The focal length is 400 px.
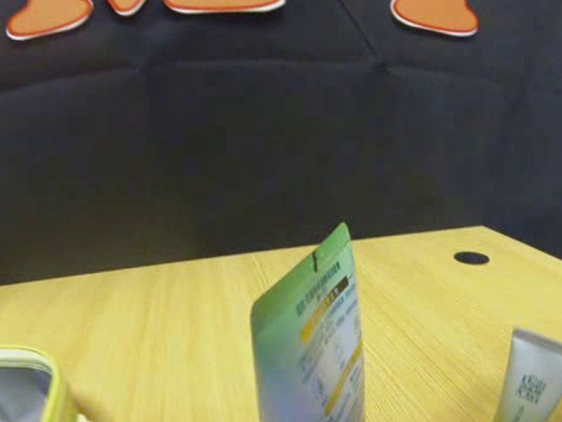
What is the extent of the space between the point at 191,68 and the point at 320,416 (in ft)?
1.608

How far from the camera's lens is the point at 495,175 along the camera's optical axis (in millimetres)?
623

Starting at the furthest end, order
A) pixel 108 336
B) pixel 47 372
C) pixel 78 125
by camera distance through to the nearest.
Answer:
pixel 78 125
pixel 108 336
pixel 47 372

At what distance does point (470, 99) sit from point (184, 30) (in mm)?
439

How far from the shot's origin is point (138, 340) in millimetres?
354

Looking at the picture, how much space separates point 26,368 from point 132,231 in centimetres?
32.1

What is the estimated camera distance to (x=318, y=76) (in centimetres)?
51.3

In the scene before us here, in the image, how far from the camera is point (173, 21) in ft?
1.460

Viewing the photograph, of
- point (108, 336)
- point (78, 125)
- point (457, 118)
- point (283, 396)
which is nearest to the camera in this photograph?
point (283, 396)

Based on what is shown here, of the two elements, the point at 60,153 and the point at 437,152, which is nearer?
the point at 60,153

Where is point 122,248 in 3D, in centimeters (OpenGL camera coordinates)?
(-23.3, -5.6, -54.2)

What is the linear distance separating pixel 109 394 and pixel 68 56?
45.2 cm

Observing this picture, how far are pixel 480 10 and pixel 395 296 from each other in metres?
0.520

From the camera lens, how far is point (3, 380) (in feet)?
0.740

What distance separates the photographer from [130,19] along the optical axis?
43.0 centimetres

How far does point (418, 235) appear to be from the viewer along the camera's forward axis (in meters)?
0.633

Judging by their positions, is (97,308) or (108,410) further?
(97,308)

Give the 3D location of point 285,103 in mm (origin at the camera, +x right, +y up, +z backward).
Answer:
(4, 166, -518)

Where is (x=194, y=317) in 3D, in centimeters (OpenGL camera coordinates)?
(-9.5, -12.5, -39.9)

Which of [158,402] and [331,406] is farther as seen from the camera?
[158,402]

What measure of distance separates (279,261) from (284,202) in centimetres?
9.7

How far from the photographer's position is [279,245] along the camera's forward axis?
0.599 meters

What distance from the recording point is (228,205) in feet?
1.828
